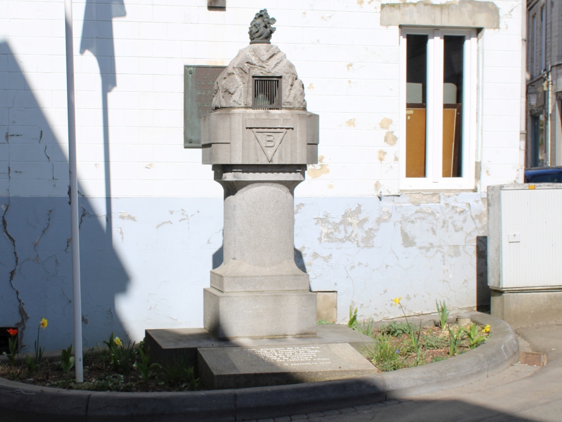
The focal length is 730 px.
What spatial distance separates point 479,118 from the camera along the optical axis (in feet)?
29.0

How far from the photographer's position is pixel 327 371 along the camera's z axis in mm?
5553

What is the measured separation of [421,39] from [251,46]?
3.26 m

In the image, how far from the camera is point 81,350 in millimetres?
5665

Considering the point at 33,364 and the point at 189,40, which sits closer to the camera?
the point at 33,364

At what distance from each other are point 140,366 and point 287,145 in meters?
2.22

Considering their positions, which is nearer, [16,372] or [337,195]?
[16,372]

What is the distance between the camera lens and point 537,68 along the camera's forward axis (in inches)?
1058

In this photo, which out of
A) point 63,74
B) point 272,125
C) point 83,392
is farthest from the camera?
point 63,74

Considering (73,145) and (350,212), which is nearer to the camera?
(73,145)

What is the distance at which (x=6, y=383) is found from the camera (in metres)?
5.51

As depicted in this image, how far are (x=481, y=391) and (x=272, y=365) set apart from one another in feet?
5.48

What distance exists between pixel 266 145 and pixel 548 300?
12.4ft

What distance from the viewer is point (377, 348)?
6130mm

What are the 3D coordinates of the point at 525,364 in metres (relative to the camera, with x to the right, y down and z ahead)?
(2.19, 1.38, 6.59)

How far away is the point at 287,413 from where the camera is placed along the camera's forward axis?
5.20 metres

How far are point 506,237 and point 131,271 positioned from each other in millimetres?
4125

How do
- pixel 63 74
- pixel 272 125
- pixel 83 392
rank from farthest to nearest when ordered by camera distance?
pixel 63 74
pixel 272 125
pixel 83 392

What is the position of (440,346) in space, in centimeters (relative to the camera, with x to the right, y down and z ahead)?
(147, 124, 674)

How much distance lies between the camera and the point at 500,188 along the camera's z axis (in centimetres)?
791

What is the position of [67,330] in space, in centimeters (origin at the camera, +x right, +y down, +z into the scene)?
(-237, 133, 808)

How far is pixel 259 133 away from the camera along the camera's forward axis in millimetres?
6271

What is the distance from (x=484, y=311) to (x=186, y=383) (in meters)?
4.37
